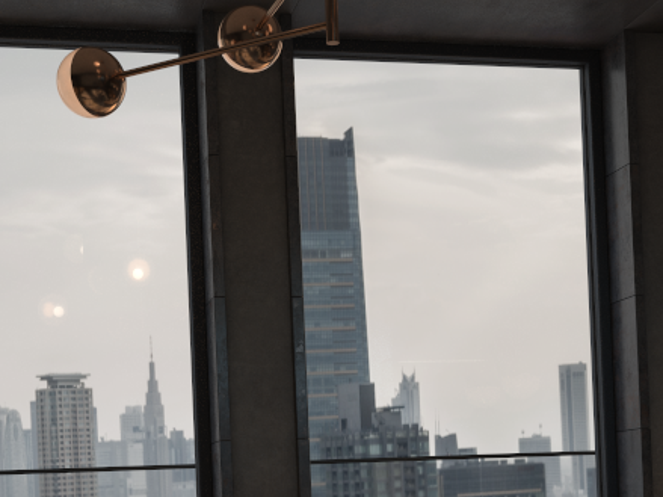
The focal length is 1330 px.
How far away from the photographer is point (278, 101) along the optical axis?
5882mm

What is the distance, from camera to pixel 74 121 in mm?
5941

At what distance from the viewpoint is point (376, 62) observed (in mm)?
6310

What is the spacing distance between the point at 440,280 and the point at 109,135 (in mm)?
1602

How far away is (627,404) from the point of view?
20.0ft

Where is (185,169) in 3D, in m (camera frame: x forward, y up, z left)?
(6.00, 0.33, 0.64)

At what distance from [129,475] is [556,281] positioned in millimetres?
2182

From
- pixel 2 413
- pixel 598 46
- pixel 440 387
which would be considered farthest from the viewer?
pixel 598 46

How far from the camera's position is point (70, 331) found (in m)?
5.76

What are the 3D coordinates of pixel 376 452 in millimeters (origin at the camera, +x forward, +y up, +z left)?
(5962, -911, -205)

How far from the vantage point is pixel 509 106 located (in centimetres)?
642

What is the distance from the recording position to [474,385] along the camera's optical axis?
20.1 ft

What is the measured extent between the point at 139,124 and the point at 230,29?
2.01 meters

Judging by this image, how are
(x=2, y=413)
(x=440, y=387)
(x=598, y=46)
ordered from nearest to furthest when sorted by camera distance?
1. (x=2, y=413)
2. (x=440, y=387)
3. (x=598, y=46)

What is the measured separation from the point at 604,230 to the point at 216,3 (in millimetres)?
2061

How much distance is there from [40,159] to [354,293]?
148 cm

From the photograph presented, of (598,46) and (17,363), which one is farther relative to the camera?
(598,46)

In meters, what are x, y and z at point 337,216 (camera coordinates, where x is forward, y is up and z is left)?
(6.13, 0.14, -0.03)

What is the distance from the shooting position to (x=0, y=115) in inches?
231

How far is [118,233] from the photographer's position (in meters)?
5.89

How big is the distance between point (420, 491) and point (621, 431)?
39.4 inches

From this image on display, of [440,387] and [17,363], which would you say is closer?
[17,363]
